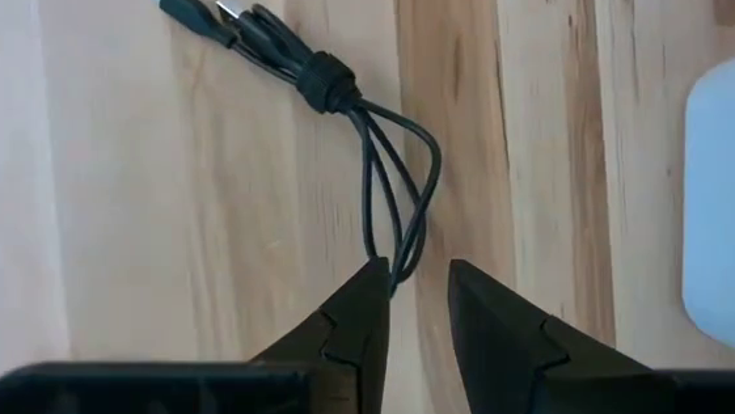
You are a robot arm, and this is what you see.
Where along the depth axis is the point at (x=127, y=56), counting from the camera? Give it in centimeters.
16.3cm
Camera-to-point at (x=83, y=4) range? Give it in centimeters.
16.2cm
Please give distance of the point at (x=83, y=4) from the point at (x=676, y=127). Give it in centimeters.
24.8cm
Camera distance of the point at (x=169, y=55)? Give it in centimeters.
16.4cm
